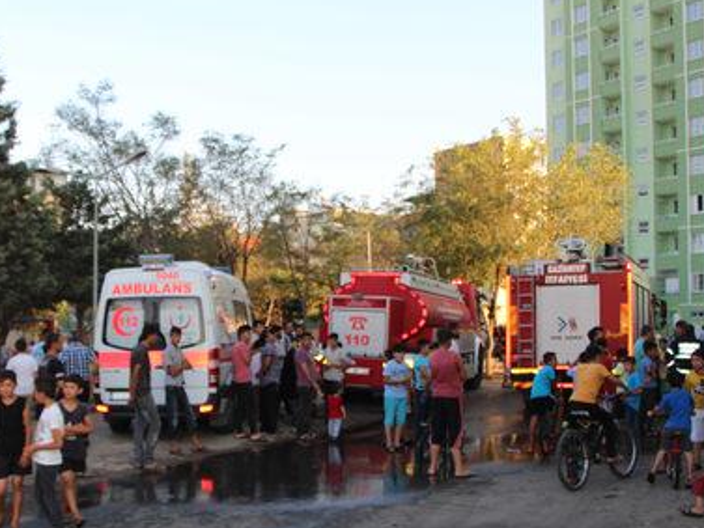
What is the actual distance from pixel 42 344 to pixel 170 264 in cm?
280

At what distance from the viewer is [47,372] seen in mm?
13460

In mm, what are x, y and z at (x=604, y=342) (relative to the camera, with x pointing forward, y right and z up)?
(12398, 3201, -1012)

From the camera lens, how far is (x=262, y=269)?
39428mm

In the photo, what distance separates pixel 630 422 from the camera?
39.9 ft

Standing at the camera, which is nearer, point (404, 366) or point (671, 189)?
point (404, 366)

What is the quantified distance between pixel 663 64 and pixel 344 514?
6709 centimetres

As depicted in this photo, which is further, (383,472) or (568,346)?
(568,346)

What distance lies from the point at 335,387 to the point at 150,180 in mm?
22747

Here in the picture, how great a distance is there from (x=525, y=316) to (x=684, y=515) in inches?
364

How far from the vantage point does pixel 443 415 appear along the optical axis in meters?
11.6

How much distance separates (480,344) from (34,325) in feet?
68.7

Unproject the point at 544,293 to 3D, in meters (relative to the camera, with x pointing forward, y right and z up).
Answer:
(18.25, 3.60, -0.58)

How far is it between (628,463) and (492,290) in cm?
2669

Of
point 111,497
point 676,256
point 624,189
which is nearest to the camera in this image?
point 111,497

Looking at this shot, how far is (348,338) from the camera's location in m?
22.0

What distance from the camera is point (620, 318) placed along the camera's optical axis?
17771mm

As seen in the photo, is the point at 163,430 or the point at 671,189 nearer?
the point at 163,430

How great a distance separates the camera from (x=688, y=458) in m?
11.0

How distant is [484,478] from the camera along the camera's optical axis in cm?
1150

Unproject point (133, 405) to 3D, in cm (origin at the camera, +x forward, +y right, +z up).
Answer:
(1200, -283, -184)

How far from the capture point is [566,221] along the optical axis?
38246 mm

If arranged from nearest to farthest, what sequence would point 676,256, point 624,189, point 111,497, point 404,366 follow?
point 111,497, point 404,366, point 624,189, point 676,256
